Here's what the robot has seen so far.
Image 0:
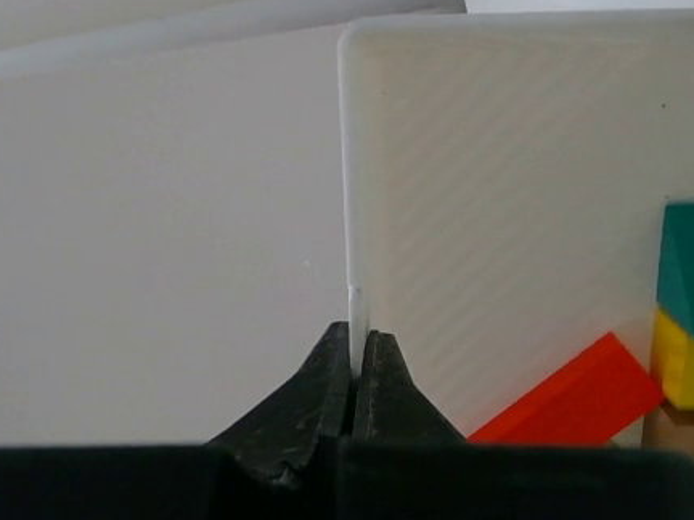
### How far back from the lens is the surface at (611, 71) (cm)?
16.4 cm

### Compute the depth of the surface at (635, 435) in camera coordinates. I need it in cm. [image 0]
19.7 cm

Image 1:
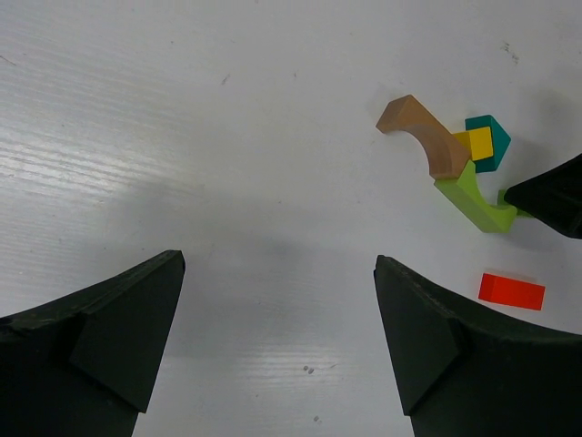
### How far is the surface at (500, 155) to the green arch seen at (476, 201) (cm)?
4.8 cm

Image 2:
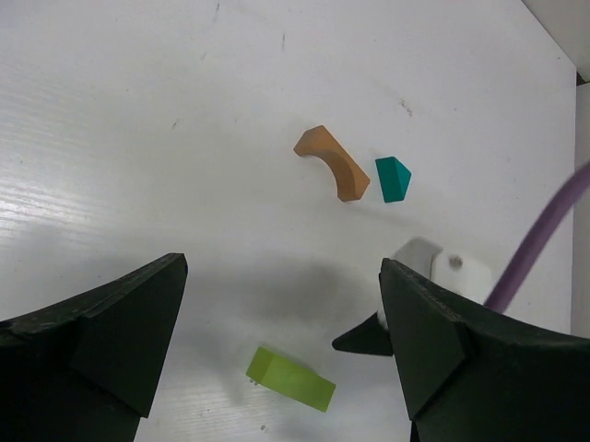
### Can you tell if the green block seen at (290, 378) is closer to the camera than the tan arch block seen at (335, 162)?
yes

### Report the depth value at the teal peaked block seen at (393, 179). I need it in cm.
37.8 cm

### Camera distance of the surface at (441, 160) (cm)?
46.2 cm

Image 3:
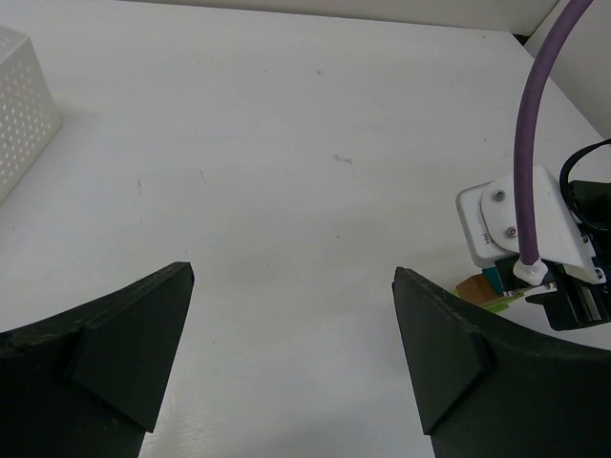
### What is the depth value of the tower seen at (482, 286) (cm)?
31.9 cm

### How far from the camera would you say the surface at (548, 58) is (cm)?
14.8 cm

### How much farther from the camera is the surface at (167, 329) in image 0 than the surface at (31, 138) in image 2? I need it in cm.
33.8 cm

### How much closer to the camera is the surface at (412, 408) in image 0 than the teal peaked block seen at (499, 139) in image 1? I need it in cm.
20.6 cm

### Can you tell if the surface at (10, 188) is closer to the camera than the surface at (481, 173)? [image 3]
yes

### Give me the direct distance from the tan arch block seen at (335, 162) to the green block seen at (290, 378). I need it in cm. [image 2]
19.2 cm

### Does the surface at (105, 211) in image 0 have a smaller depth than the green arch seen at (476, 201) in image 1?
no

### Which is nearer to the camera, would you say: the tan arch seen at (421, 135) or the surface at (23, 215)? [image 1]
the surface at (23, 215)

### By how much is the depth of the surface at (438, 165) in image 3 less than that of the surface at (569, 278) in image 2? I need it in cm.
19.2 cm

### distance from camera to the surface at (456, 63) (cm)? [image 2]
49.4 cm

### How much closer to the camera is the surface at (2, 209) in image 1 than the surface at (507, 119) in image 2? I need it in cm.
39.1 cm

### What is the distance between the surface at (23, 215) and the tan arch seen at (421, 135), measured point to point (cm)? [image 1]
27.3 cm

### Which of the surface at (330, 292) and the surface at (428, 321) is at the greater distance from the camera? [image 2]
the surface at (330, 292)

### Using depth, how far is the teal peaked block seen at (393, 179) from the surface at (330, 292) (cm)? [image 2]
13.5 cm

